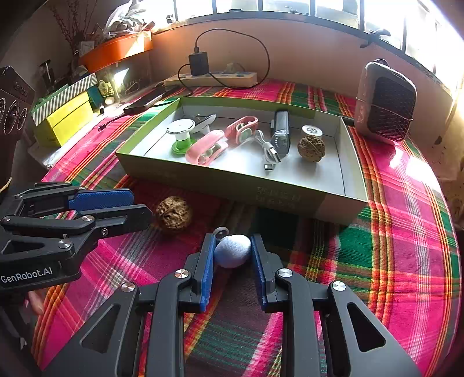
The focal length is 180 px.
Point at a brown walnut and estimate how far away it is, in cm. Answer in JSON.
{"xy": [173, 213], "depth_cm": 12.7}
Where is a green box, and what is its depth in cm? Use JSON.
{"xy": [226, 180], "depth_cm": 13.7}
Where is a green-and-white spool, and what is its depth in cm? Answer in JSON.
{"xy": [181, 136], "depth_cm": 18.6}
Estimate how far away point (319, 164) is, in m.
0.180
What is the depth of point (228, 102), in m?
0.230
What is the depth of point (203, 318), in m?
0.096
